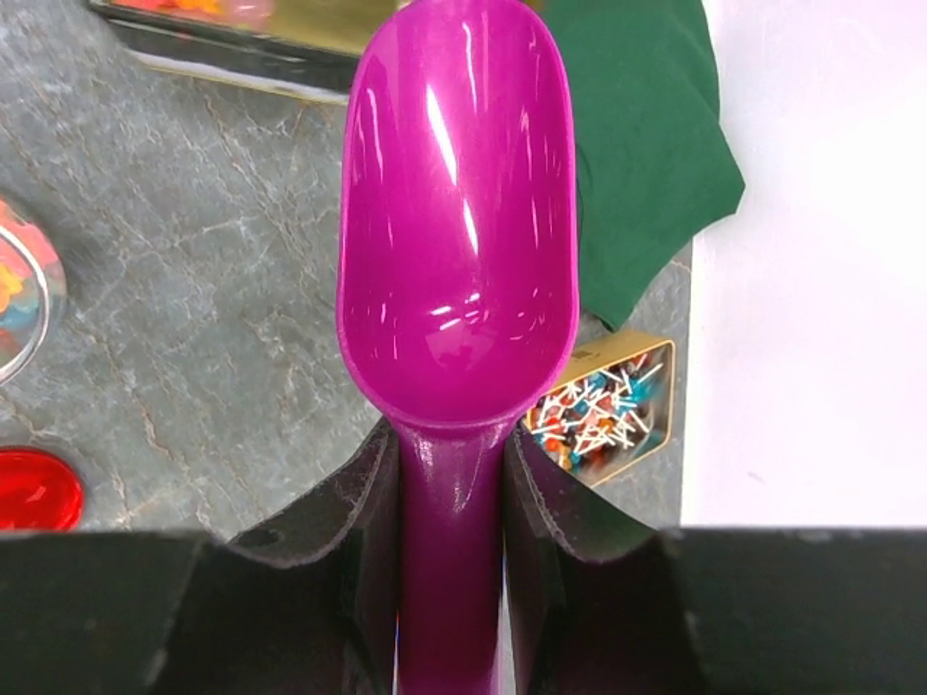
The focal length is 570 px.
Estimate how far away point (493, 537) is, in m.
0.12
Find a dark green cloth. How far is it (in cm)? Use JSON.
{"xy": [658, 174], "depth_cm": 50.2}
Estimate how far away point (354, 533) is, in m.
0.07
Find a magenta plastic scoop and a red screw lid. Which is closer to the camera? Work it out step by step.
Magenta plastic scoop: at (458, 296), depth ≈ 13.8 cm
Red screw lid: at (39, 488), depth ≈ 29.3 cm
Compare the depths: 13.8 < 29.3
Closer to the camera: magenta plastic scoop
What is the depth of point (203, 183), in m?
0.31
